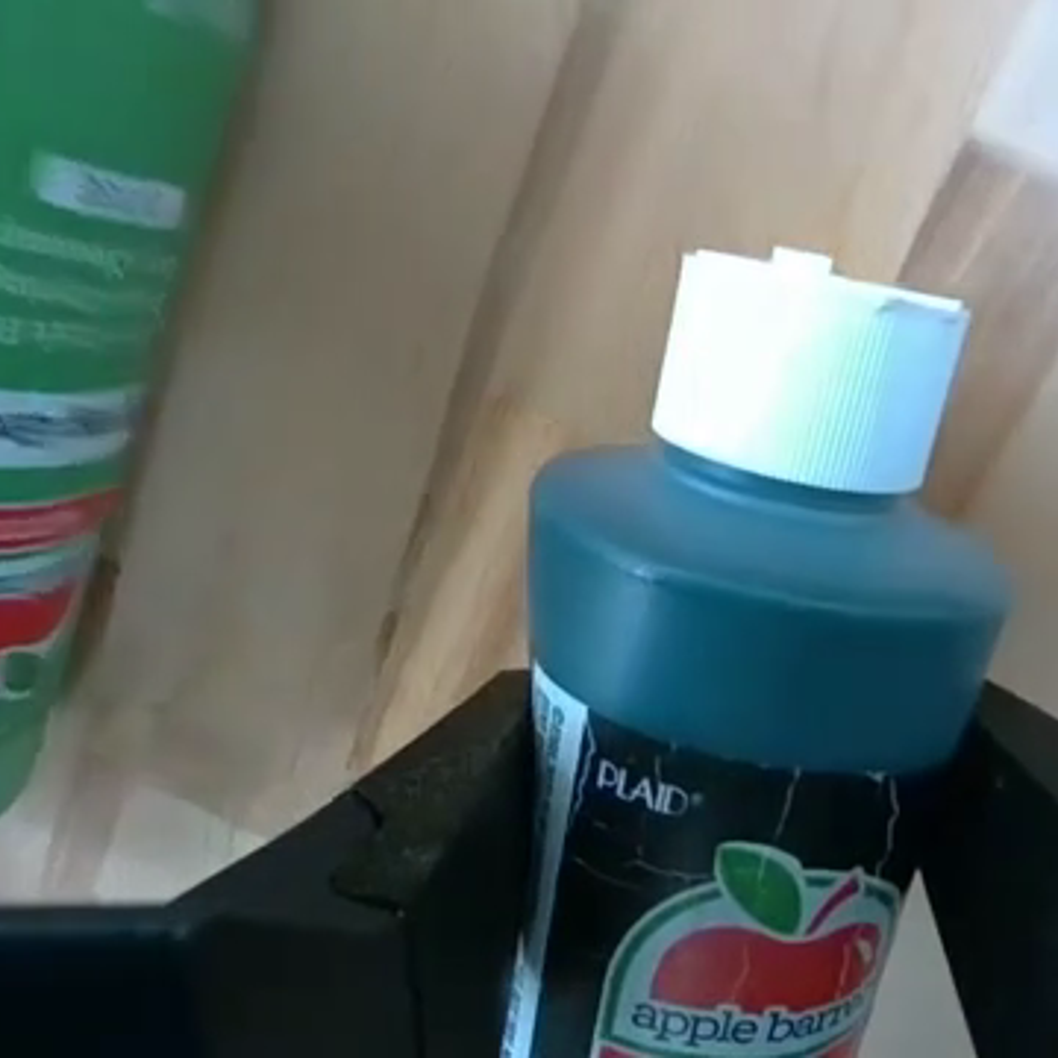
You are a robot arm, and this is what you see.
Input: When the white cap at column 809, row 362 is moved to the dark paint bottle at column 771, row 612, is the motion up or down in the image?
Output: down
Input: Is the white cap at column 809, row 362 narrow enough for the fingers, given they open to 5 cm? Return a boolean.
Output: true
Input: answer left or right: which way must the white cap at column 809, row 362 move to be horizontally centred in the image?
Output: left
